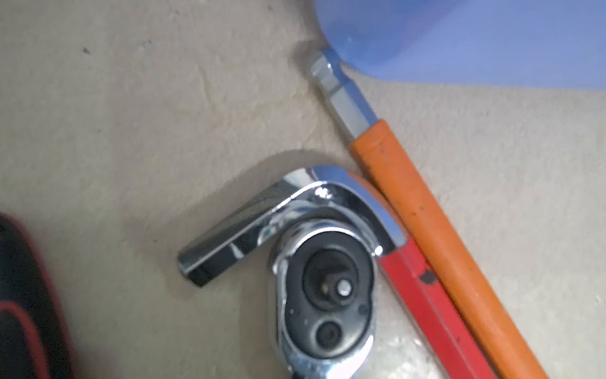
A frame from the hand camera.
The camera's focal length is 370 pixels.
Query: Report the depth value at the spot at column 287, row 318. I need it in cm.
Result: 8.1 cm.
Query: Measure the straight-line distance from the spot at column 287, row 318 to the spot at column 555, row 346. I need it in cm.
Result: 8.3 cm.
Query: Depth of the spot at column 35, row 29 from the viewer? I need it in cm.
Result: 9.2 cm.
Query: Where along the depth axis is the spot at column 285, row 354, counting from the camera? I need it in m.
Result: 0.081 m.
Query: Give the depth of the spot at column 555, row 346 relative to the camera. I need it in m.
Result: 0.103 m.
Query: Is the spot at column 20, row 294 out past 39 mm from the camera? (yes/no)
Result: Yes.
